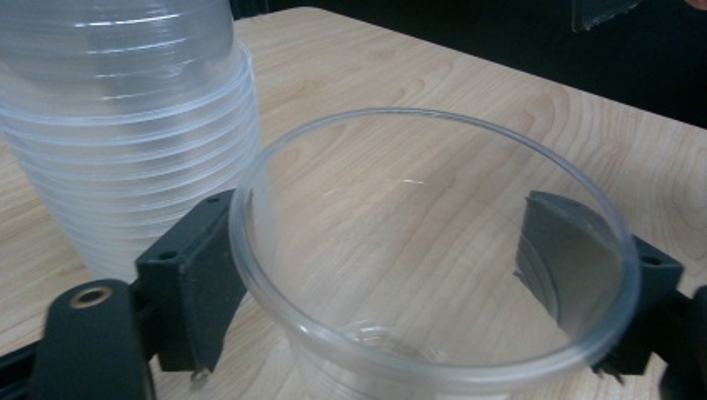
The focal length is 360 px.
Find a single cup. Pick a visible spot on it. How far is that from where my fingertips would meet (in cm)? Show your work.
Where the fingertips would meet: pixel (384, 224), depth ≈ 11.4 cm
Single cup: pixel (434, 275), depth ≈ 17.2 cm
Ahead = object depth − fingertip depth = 17.2 − 11.4 = 5.8 cm
Right of the fingertips ≈ 2.9 cm
Down from the fingertips ≈ 2.8 cm
Distance = √(ahead² + right² + down²) = √(5.8² + 2.9² + 2.8²) = 7.1 cm
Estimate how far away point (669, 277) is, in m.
0.07
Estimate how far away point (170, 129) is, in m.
0.09
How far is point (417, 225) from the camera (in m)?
0.20
